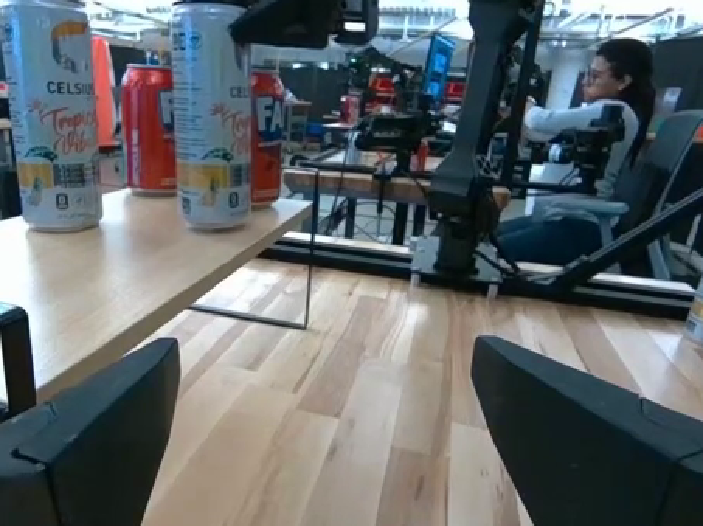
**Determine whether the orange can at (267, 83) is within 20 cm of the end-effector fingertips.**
No

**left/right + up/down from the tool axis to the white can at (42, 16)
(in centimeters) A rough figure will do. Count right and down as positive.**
-16, -10

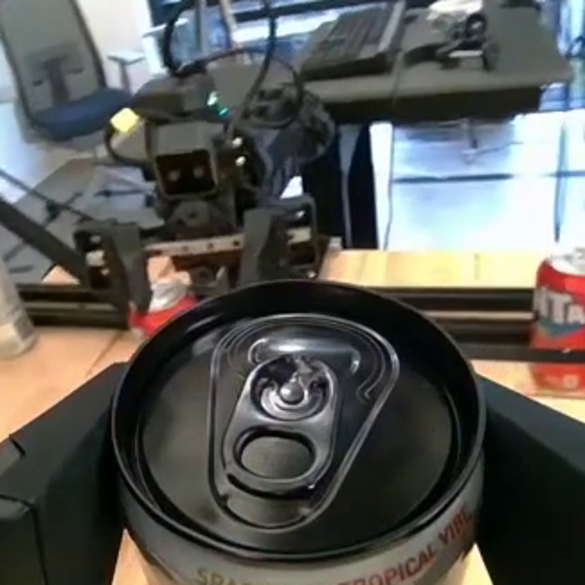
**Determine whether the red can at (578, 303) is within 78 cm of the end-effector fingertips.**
Yes

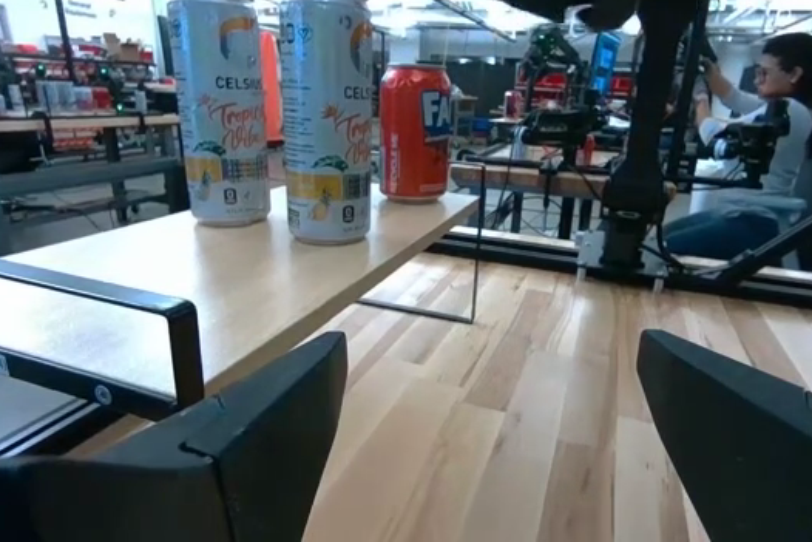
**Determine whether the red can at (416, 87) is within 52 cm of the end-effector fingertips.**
Yes

